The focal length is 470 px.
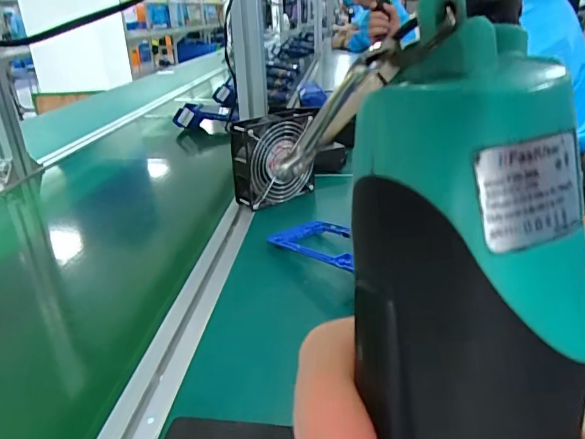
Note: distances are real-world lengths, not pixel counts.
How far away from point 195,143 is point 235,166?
0.460m

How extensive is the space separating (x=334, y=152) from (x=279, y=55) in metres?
1.536

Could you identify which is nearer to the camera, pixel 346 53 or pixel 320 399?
pixel 320 399

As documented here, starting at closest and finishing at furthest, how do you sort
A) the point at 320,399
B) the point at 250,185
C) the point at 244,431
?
the point at 320,399, the point at 244,431, the point at 250,185

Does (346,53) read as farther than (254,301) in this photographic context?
Yes

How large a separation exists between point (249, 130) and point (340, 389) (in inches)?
20.56

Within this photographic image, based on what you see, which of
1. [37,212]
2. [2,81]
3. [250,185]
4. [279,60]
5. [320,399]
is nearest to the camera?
[320,399]

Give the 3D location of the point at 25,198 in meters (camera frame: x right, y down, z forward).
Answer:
(-0.460, -0.037, 0.810)

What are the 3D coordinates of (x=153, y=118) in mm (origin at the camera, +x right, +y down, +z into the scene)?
(-388, -281, 1310)

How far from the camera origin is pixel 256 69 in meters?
0.736

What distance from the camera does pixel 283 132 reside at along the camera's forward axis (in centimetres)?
63.4

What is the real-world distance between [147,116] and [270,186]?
779mm

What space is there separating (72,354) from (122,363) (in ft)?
0.402

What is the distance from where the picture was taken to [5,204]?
2.640 feet

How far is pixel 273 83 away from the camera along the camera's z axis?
1.462 m

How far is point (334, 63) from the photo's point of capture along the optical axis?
2.078 metres

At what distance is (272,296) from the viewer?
1.692ft

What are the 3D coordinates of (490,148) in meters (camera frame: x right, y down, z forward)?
(0.031, -0.011, 0.073)

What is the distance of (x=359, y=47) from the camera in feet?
6.888

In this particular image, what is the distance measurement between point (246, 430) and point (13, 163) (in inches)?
26.79

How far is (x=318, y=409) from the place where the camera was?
3.44 inches

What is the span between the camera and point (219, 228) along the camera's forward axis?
0.630 m

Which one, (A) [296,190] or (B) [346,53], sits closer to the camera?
(A) [296,190]
